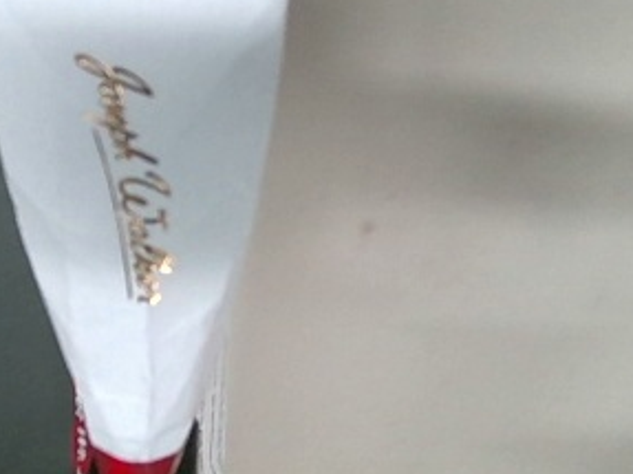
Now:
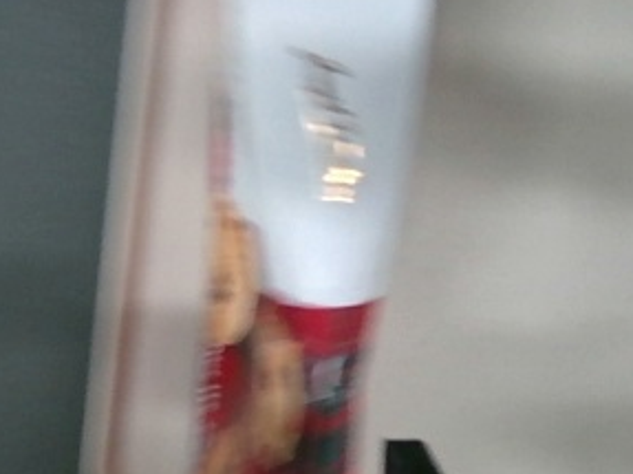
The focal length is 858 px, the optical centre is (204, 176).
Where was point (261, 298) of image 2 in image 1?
moved
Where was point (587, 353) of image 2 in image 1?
[608, 384]
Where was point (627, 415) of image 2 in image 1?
out of view
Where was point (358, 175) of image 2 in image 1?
moved
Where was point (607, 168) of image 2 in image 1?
[617, 204]
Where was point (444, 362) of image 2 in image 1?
[469, 400]
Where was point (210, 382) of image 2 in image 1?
moved
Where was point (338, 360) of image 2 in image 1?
moved
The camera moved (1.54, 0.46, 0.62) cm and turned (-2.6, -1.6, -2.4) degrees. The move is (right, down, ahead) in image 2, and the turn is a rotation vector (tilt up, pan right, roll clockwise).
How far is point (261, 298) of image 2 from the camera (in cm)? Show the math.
Match in image 1: it moved, so can't triangulate
Estimated depth ≈ 17.0 cm
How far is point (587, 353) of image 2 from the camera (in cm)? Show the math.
Match in image 1: (608, 384)
Lens distortion: small
With the camera's turn undone = (608, 384) rotated by (2.6, 1.6, 2.4) degrees = (625, 363)
Disparity in x = 625 − 587 = 38 px
Pixels from centre = 625 − 204 = 421 px
Depth = (focal length × move right − pixels from centre × move ahead) / disparity = (858 × 1.54 − 421 × 0.62) / 38 = (1321.32 − 261.02) / 38 = 1060.3 / 38 = 27.9 cm
